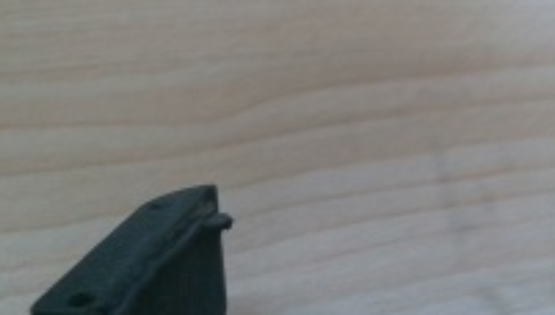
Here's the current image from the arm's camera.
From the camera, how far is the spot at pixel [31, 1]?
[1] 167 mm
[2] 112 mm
1
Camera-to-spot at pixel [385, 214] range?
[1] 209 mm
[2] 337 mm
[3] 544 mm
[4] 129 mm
4
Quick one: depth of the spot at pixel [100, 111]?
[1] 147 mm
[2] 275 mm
1
